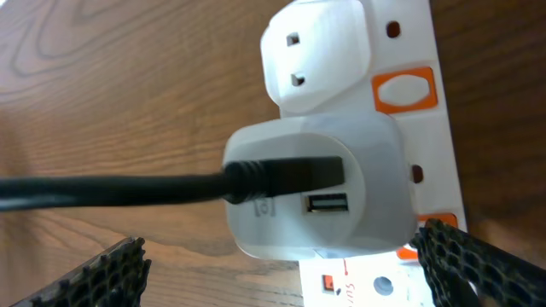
[request] What move in the gripper's own frame would carry the fingertips to the white adapter located at column 322, row 223 (centimeters)? Use signs: + is right and down and forward.
[reply] 1.6, -1.7, -0.5
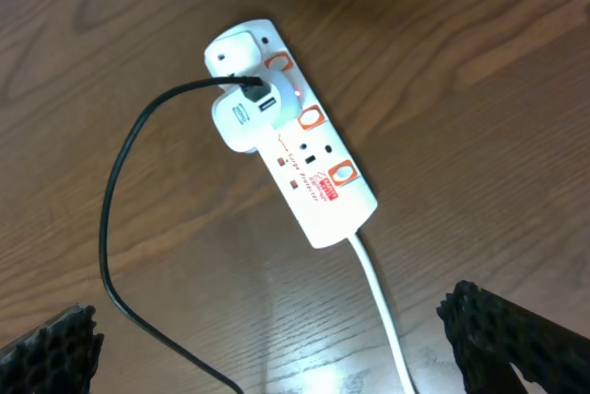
[request] What move in the gripper's own frame would carry the fingertips to the white adaptor located at column 271, row 118 (centimeters)? Count right and down and forward as positive.
[reply] 1.0, -1.2, 19.9
